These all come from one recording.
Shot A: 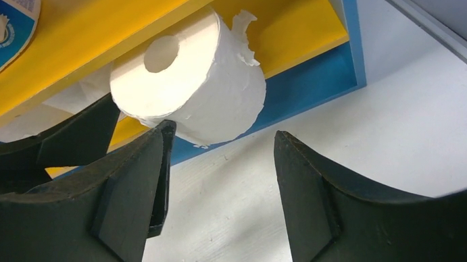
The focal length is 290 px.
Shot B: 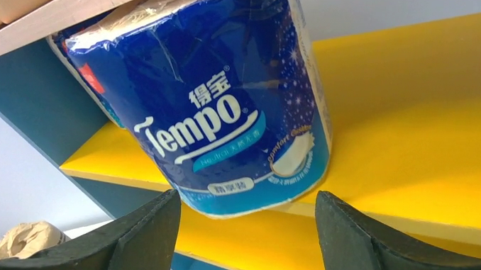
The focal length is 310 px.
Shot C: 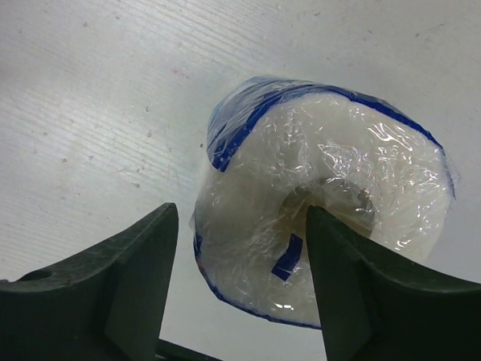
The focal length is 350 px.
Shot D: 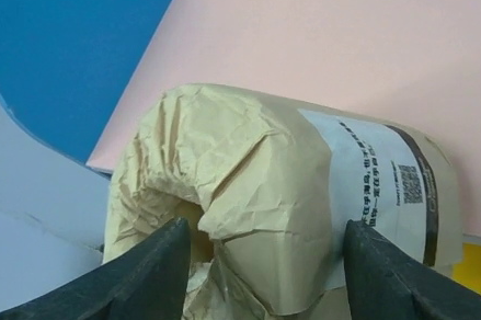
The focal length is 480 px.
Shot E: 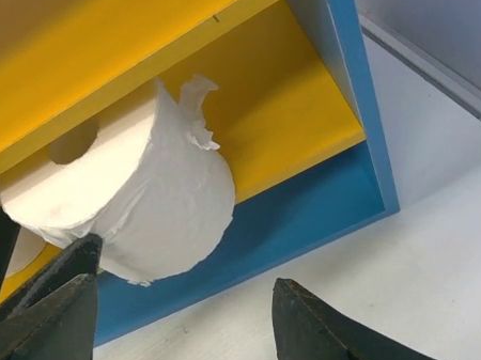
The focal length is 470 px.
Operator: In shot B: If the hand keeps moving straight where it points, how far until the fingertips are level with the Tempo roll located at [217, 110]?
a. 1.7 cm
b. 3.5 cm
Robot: a
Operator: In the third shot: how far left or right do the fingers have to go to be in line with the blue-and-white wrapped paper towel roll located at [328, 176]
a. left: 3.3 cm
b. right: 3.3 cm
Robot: b
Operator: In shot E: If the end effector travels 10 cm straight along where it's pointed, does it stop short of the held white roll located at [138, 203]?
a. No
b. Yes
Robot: a
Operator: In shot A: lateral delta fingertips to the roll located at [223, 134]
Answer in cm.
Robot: right: 0.4 cm
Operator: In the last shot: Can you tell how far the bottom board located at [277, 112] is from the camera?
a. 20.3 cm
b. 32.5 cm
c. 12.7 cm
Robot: b
